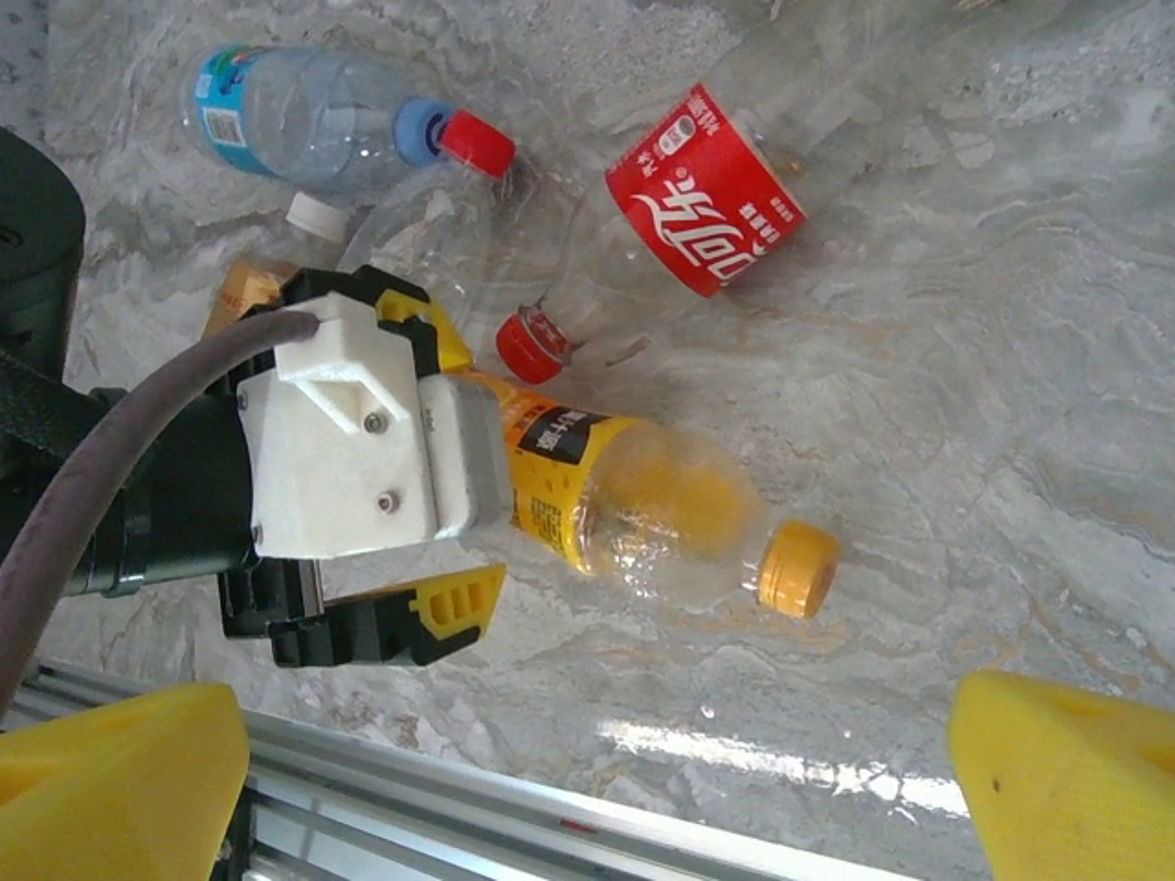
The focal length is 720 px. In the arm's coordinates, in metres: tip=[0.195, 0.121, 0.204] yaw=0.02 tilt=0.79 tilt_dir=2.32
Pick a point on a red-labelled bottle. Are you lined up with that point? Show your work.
Red-labelled bottle: at (707, 184)
Spot straight below the gripper: (899, 589)
Gap right in the picture ~ -0.038 m
Gap up in the picture ~ 0.136 m
Picture right, in the arm's axes = (cos(yaw), sin(yaw)) = (cos(0.02), sin(0.02)) = (1.000, 0.020)
Picture up, in the arm's axes = (-sin(yaw), cos(yaw)) = (-0.020, 1.000)
Move = gap right * picture right + gap up * picture up = -0.038 * (1.000, 0.020) + 0.136 * (-0.020, 1.000) = (-0.041, 0.135) m
New position = tip + move = (0.195, 0.121) + (-0.041, 0.135) = (0.154, 0.256) m
Length of the move = sqrt((-0.041)**2 + 0.135**2) = 0.141 m
Lined up (within 0.02 m)? 0.141 >= 0.02, so no
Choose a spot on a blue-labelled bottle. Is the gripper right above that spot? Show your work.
Blue-labelled bottle: at (296, 120)
Spot straight below the gripper: (899, 589)
Gap right in the picture ~ -0.259 m
Gap up in the picture ~ 0.235 m
Picture right, in the arm's axes = (cos(yaw), sin(yaw)) = (cos(0.02), sin(0.02)) = (1.000, 0.020)
Picture up, in the arm's axes = (-sin(yaw), cos(yaw)) = (-0.020, 1.000)
Move = gap right * picture right + gap up * picture up = -0.259 * (1.000, 0.020) + 0.235 * (-0.020, 1.000) = (-0.264, 0.230) m
New position = tip + move = (0.195, 0.121) + (-0.264, 0.230) = (-0.069, 0.351) m
Length of the move = sqrt((-0.264)**2 + 0.230**2) = 0.350 m
Lined up (within 0.02 m)? 0.350 >= 0.02, so no
